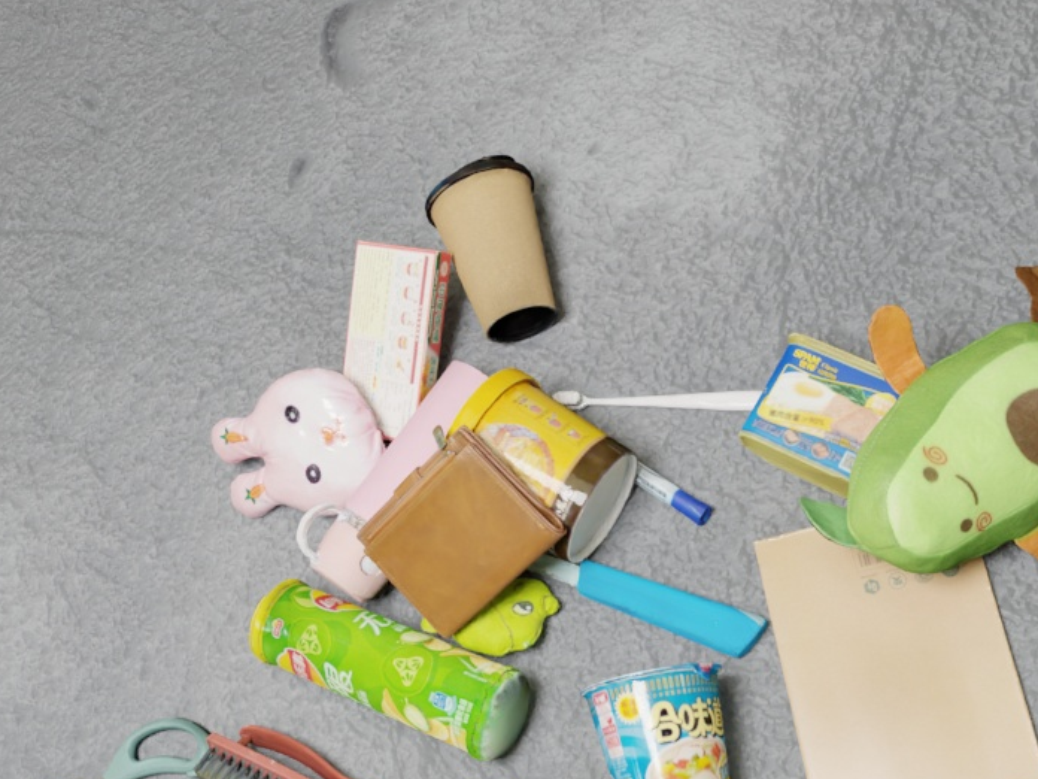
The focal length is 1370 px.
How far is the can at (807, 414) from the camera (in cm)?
96.6
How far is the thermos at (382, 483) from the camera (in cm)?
106.5
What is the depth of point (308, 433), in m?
1.095
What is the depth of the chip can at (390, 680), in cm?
102.9
